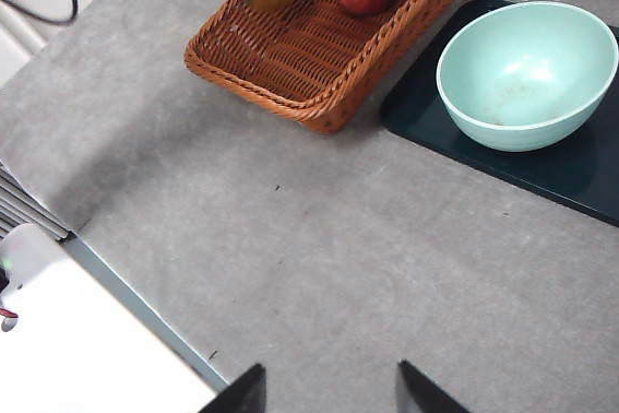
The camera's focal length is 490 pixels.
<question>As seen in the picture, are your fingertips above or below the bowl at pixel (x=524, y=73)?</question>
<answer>Below</answer>
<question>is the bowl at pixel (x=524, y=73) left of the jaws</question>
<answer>No</answer>
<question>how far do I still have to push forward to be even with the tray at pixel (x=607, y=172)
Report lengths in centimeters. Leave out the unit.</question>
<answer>24.7</answer>
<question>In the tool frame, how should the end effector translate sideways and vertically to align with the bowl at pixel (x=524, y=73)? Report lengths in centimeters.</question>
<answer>right by 15.8, up by 6.8</answer>
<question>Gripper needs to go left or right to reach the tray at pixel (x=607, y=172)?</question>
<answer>right</answer>
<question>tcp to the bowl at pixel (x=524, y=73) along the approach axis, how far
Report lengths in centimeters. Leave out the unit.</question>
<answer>32.4</answer>
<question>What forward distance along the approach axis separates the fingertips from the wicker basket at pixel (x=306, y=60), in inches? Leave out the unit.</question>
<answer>16.9</answer>
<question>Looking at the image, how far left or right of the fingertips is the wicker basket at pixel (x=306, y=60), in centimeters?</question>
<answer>left by 2.2</answer>
